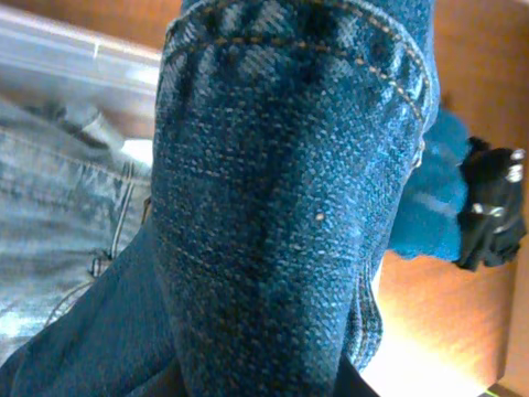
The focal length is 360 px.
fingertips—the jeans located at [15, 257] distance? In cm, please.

approximately 21.3 centimeters

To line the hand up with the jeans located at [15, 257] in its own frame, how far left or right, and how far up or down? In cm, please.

left by 16.3 centimeters, down by 6.5 centimeters

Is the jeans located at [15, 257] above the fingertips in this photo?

yes

